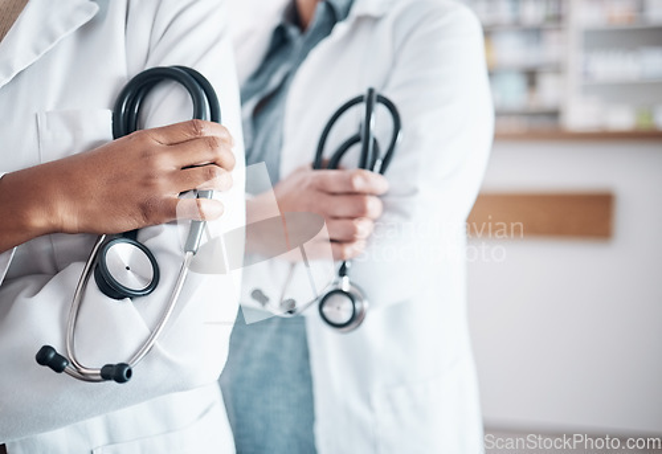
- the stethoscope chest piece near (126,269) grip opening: 1.8 in
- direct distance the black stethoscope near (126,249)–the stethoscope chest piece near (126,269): 0.6 in
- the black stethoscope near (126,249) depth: 30.7 in
